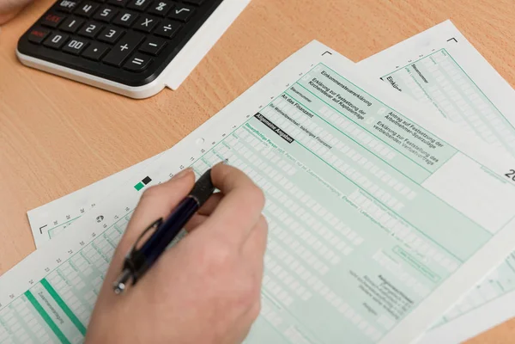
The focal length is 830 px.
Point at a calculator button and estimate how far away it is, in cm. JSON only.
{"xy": [123, 49], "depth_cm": 68.4}
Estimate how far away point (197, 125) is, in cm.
65.3
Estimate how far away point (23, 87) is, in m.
0.716
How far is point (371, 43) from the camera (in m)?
0.670
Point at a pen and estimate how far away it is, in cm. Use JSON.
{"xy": [162, 234], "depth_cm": 51.7}
